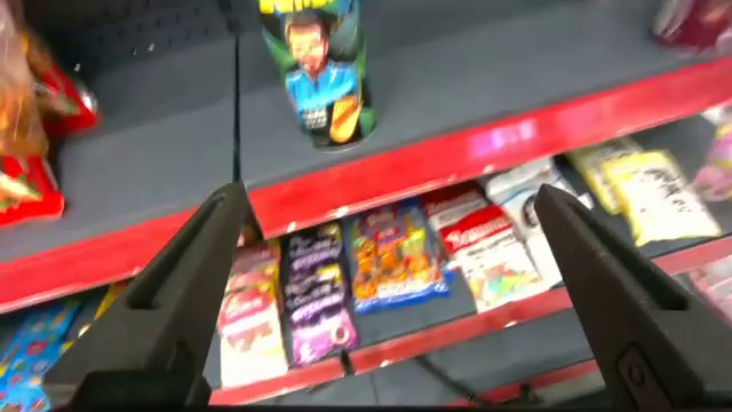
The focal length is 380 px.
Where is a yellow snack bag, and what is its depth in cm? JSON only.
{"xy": [665, 210], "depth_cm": 67.2}
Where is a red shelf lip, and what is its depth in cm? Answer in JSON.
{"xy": [301, 201], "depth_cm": 28.1}
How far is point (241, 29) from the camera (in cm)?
44.9
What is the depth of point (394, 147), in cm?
28.1
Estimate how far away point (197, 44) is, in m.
0.457
